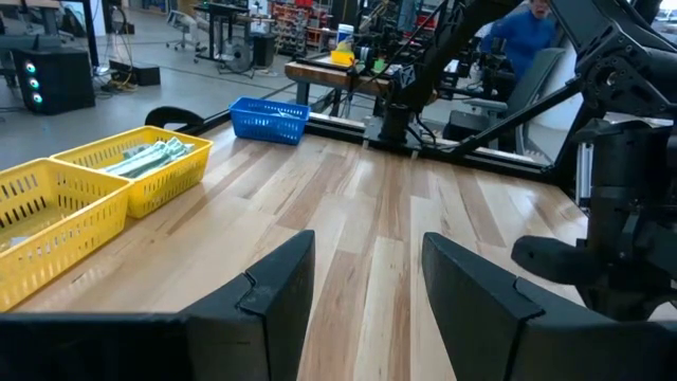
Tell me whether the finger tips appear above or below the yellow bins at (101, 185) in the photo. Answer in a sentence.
The finger tips appear below the yellow bins at (101, 185) in the photo.

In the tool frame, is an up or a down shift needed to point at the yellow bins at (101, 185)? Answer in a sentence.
For pointing at the yellow bins at (101, 185), the required vertical shift in gripper coordinates is down.

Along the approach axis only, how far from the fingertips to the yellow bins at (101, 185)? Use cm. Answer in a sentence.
The approach depth from the fingertips to the yellow bins at (101, 185) is about 24 cm.

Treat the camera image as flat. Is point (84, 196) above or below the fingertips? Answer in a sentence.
Point (84, 196) appears above the fingertips in the camera image.

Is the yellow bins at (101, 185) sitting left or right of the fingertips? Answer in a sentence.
Compared with the jaws, the yellow bins at (101, 185) is off to the left.

